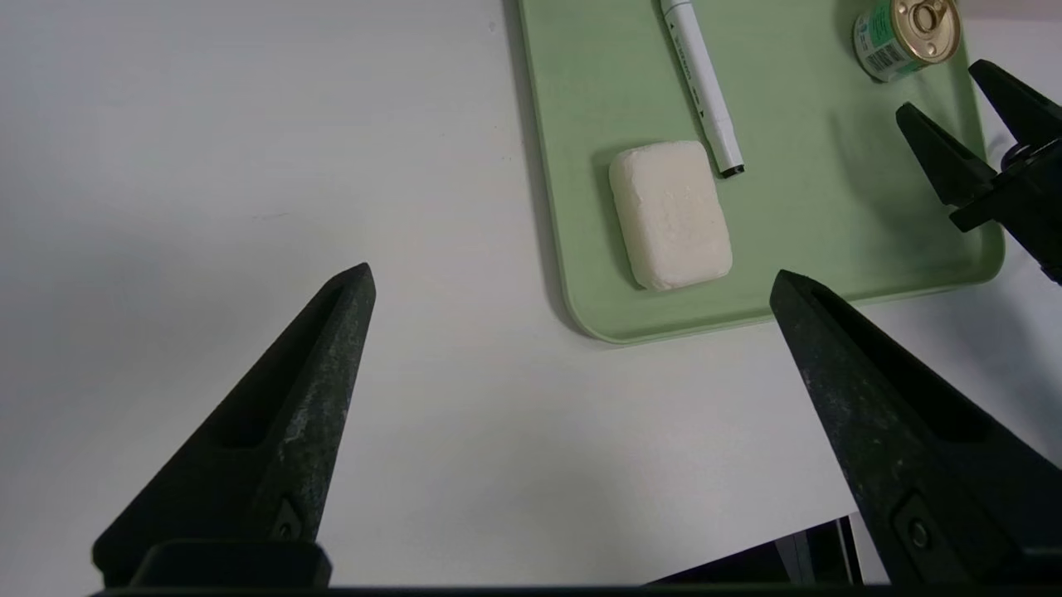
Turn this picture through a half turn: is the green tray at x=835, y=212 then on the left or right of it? left
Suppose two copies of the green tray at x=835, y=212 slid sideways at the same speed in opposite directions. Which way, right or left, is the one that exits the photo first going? right
